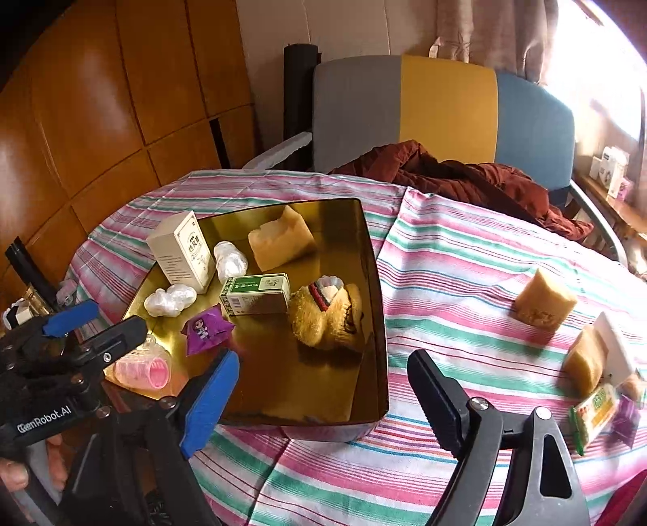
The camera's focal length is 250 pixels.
Is the sponge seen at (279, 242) small enough across to fit between gripper fingers set to 100 mm?
Answer: yep
Toward the purple snack packet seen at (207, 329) in the image: is the sponge moved up or down?
Answer: down
Does the purple snack packet need moving right or left to be centred horizontally in the frame?
Answer: right
